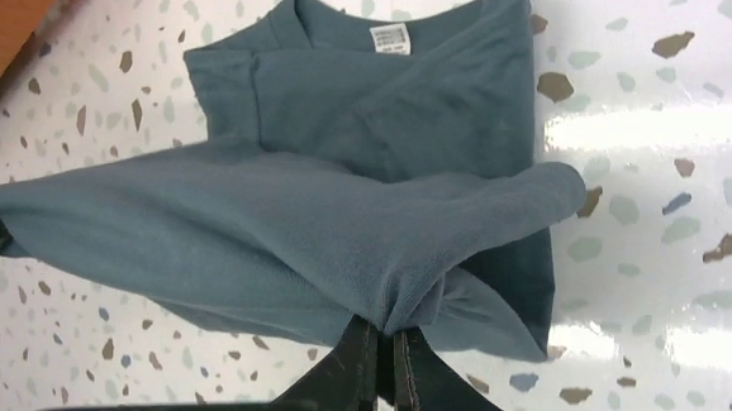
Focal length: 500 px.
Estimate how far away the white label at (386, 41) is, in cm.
34.3
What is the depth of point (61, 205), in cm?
21.4
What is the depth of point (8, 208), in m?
0.23
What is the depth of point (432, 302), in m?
0.14
